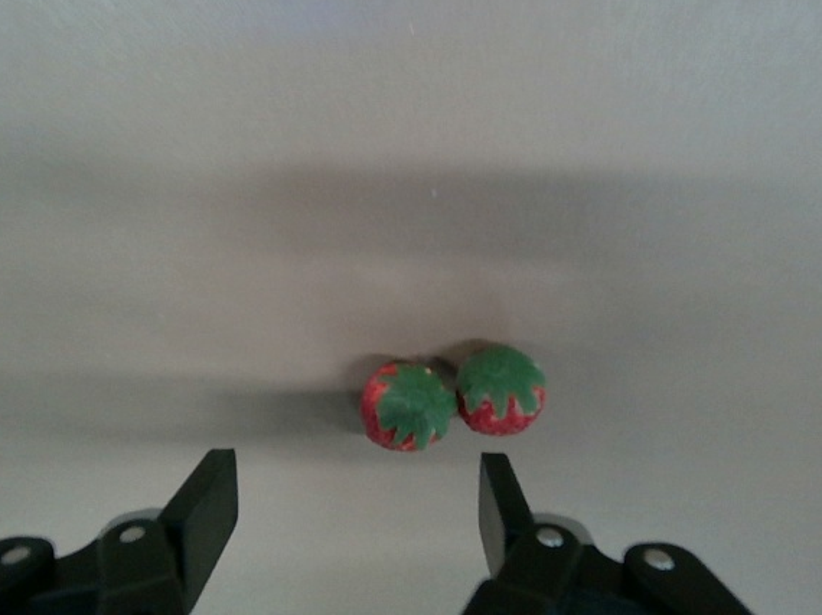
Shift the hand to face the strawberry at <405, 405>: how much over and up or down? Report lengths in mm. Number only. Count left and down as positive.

(-13, -14)

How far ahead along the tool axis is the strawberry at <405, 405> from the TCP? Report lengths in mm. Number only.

20

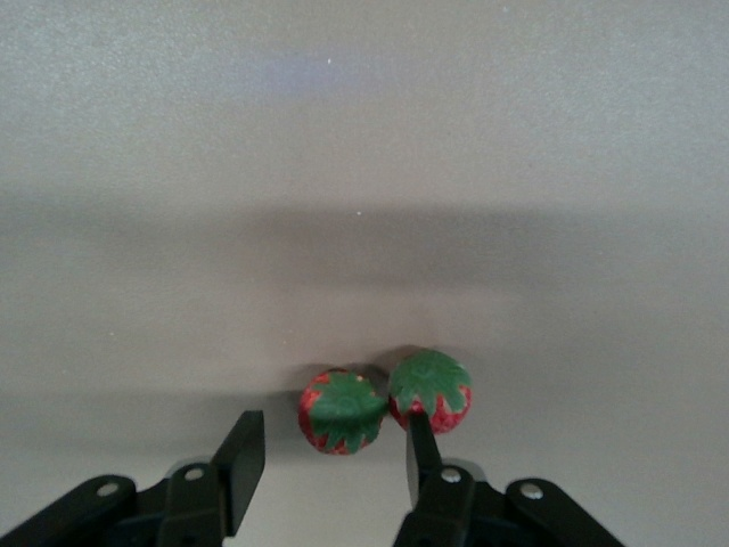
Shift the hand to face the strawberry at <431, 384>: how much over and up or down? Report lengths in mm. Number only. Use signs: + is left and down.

(-34, -21)

